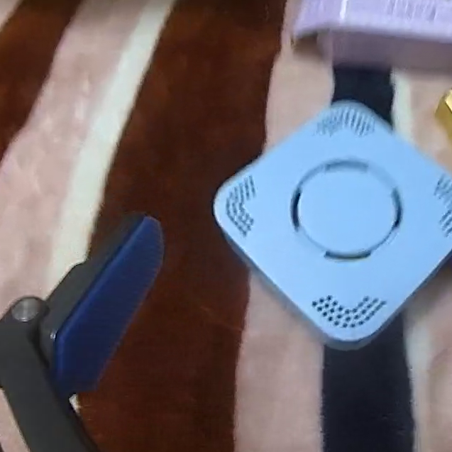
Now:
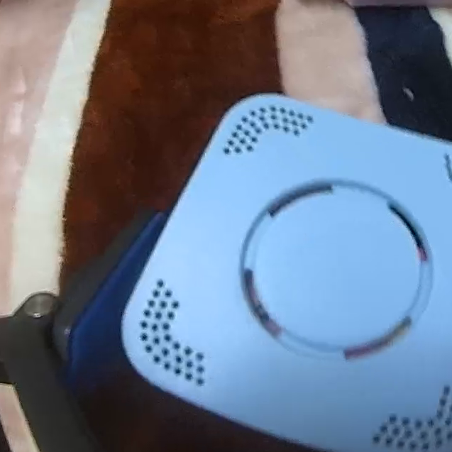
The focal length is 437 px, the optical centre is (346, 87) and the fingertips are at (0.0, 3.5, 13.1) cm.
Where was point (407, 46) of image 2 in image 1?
[363, 98]
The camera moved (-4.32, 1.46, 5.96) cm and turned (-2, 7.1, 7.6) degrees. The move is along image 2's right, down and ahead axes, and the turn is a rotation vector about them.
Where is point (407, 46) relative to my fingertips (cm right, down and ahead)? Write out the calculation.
Match in image 1: (363, 98)
Lens distortion: small
With the camera's turn undone = (363, 98) rotated by (2, -7.1, -7.6) degrees = (309, 84)
Parallax in x = 309 - 407 = -98 px
Pixels from centre = 309 - 346 = -37 px
Depth = (focal length · move right - pixels from centre · move ahead) / parallax = (437 · (-4.32) - (-37) · 5.96) / (-98) = (-1887.84 - (-220.52)) / (-98) = -1667.32 / (-98) = 17.0 cm
Right of the camera = (x - centre x) · depth / focal length = (407 - 346) · 17.0 / 437 = 2.4 cm
Down from the camera = (y - centre y) · depth / focal length = (46 - 87) · 17.0 / 437 = -1.6 cm
Offset = (right, down, depth) - fingertips = (2.4, -1.6, 17.0) - (0.0, 3.5, 13.1) = (2.4, -5.1, 3.9) cm
Would closing now pinch that exact spot? no
